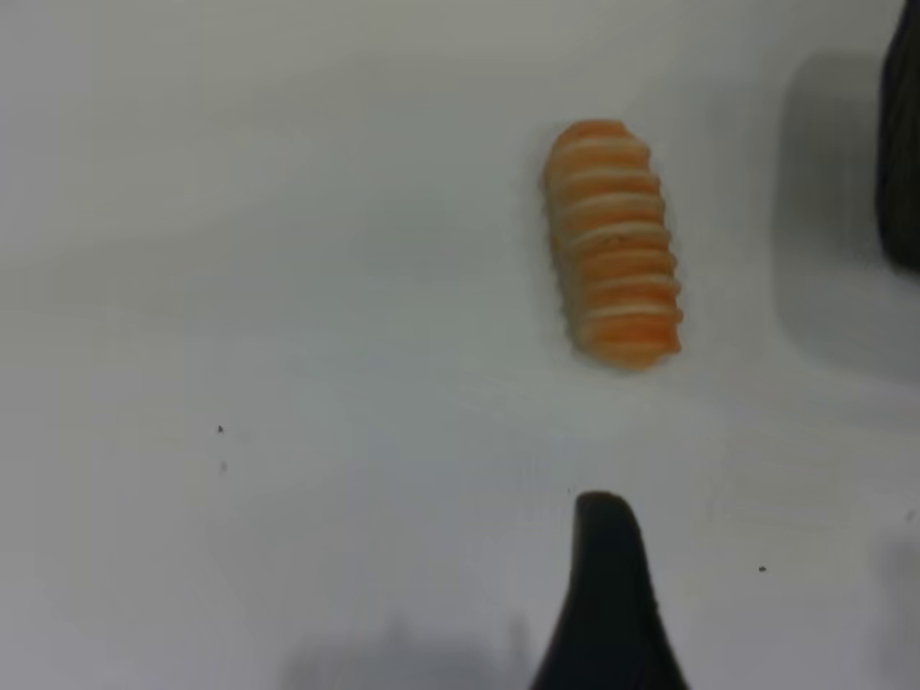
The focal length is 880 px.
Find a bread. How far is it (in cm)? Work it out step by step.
Location: (611, 239)
Edge pixels: (587, 119), (635, 369)
Apparent size = sqrt((635 - 587)^2 + (369 - 119)^2) = 255 px
Physical size ≈ 14.9 cm
Depth = focal length * physical size / apparent size = 880 * 14.9 / 255 = 51.4 cm
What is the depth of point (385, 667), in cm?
43.8
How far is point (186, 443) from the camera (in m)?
0.472
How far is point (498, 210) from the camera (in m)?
0.525
